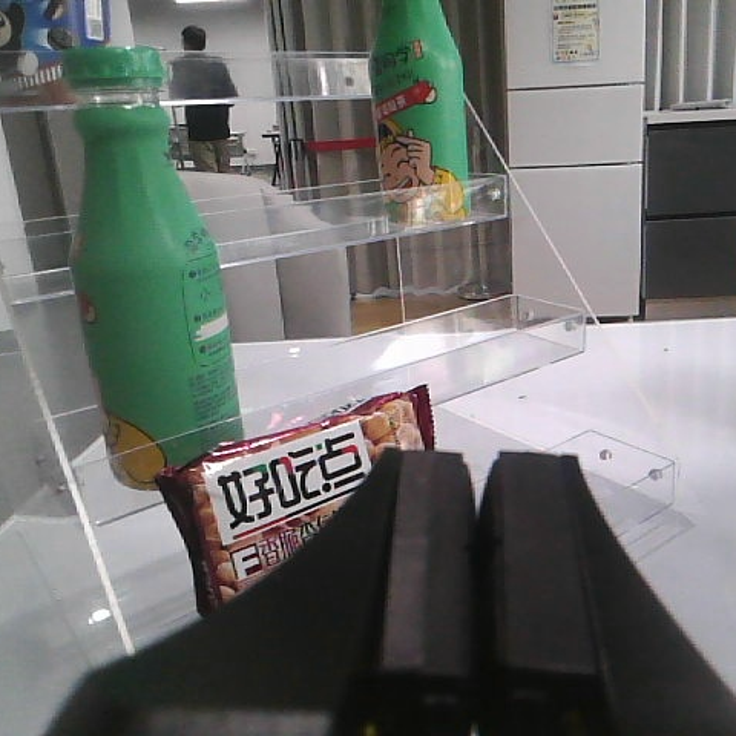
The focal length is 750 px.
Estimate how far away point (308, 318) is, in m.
1.633
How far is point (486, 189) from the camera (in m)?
0.564
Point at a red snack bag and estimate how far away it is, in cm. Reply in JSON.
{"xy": [246, 502], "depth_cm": 34.2}
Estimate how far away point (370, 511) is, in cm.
9.4
